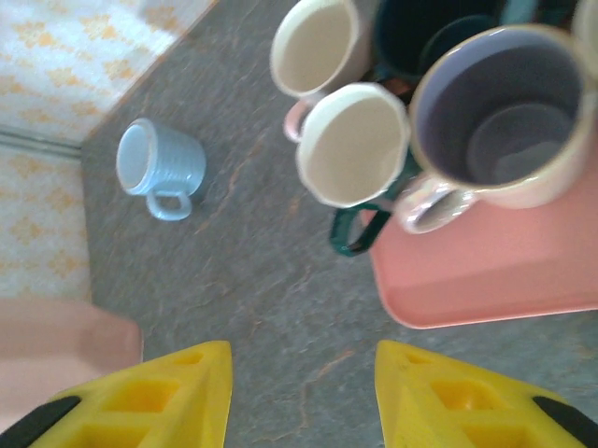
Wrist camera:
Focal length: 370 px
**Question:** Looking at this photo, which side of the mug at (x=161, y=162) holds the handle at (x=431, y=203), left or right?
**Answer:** right

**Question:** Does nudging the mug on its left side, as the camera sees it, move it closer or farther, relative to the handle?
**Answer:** closer

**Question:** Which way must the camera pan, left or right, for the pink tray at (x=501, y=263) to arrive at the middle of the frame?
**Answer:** right

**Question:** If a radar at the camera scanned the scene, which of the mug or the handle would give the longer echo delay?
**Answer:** the mug

